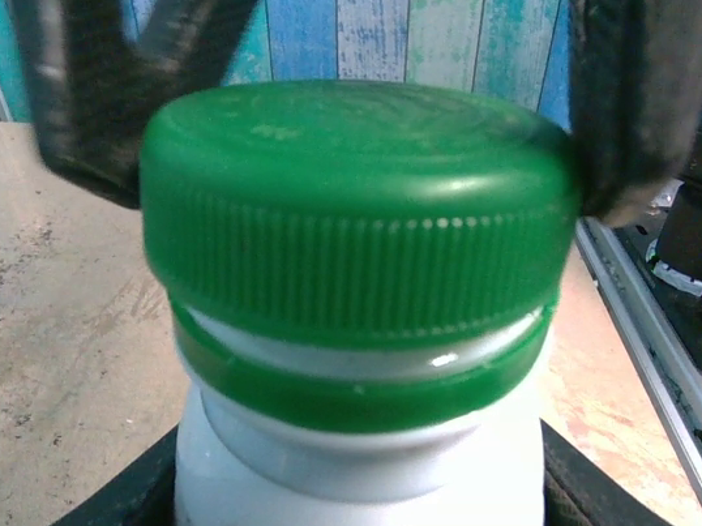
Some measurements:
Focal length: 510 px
Would the gripper's fingertips need to travel more than 4.4 cm in a straight line to reach the large dark green cap at (363,214)? (yes/no) Yes.
With a reach of 15 cm from the fingertips, would the gripper be able to touch the bottle at (358,240) without moving the arm? (yes/no) Yes.
